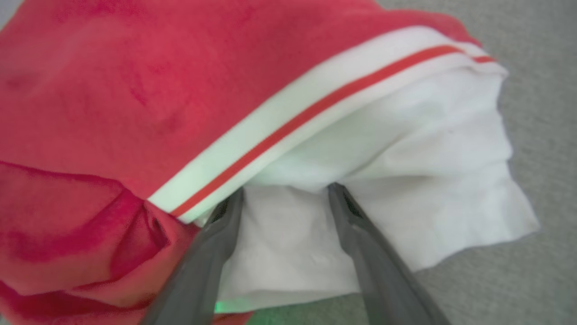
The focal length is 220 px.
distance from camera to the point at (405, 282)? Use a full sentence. Looking through the camera, the point at (405, 282) is about 60 millimeters away.
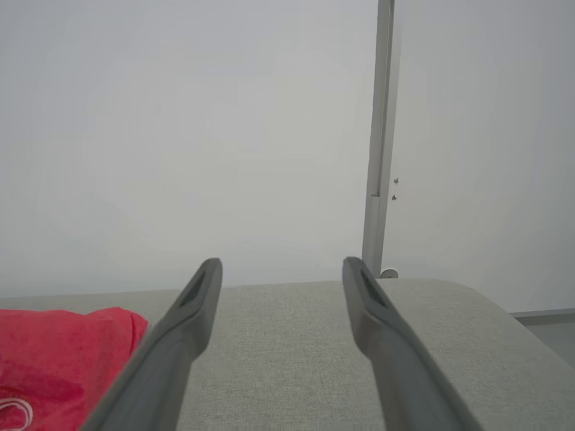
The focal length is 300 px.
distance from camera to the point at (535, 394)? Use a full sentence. Looking through the camera, the point at (535, 394) is about 278 millimeters away.
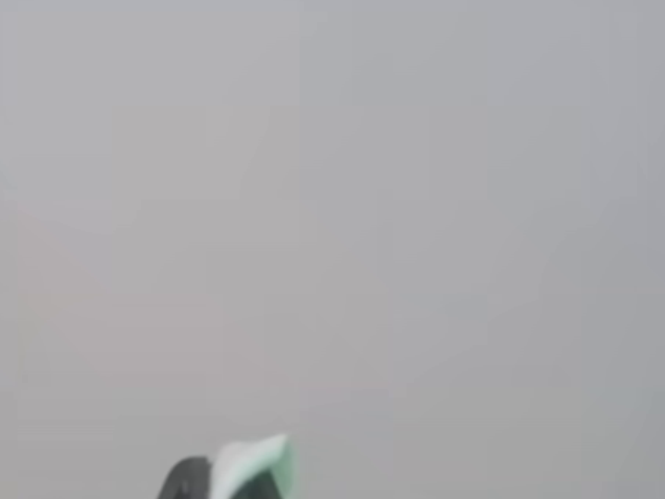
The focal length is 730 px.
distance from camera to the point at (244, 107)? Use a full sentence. Looking through the camera, the point at (244, 107) is about 447 millimeters away.
